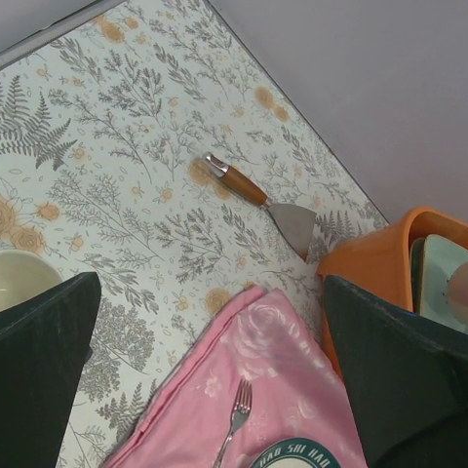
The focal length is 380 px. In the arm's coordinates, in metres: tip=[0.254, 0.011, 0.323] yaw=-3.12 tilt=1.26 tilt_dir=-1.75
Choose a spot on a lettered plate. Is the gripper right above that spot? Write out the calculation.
Lettered plate: at (295, 452)
Going straight down, the gripper lands at: (56, 332)
Error right in the picture: about 0.304 m
Error up in the picture: about -0.139 m
Picture right, in the arm's axes = (cos(yaw), sin(yaw)) = (cos(-3.12), sin(-3.12)) = (-1.000, -0.022)
Picture up, in the arm's axes = (-sin(yaw), cos(yaw)) = (0.022, -1.000)
Move = error right * picture right + error up * picture up = 0.304 * (-1.000, -0.022) + (-0.139) * (0.022, -1.000) = (-0.307, 0.132) m
Goal = tip + move = (0.254, 0.011) + (-0.307, 0.132) = (-0.053, 0.143) m
Length of the move = sqrt((-0.307)^2 + 0.132^2) = 0.334 m
Lined up (within 0.02 m)? 0.334 >= 0.02, so no
